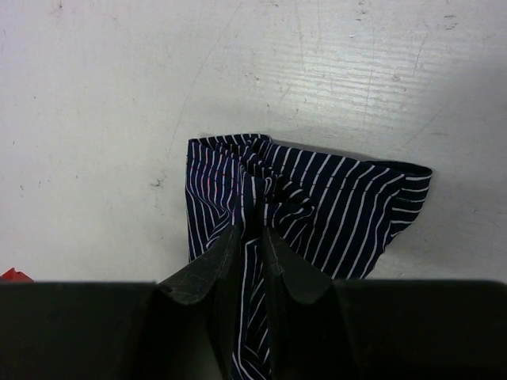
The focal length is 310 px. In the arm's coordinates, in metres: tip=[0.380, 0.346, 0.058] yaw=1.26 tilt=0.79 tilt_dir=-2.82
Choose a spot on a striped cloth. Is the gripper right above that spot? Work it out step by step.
Striped cloth: pixel (337, 207)
Where the gripper would land: (255, 222)
Gap right in the picture ≈ 0.034 m
Gap up in the picture ≈ 0.006 m
Picture right, in the arm's axes = (cos(yaw), sin(yaw)) = (cos(1.26), sin(1.26)) = (0.306, 0.952)
Picture up, in the arm's axes = (-sin(yaw), cos(yaw)) = (-0.952, 0.306)
Move = gap right * picture right + gap up * picture up = 0.034 * (0.306, 0.952) + 0.006 * (-0.952, 0.306) = (0.005, 0.034) m
Goal = tip + move = (0.380, 0.346) + (0.005, 0.034) = (0.385, 0.380) m
Distance to move = sqrt(0.005^2 + 0.034^2) = 0.034 m
Lined up (within 0.02 m)? 0.034 >= 0.02, so no
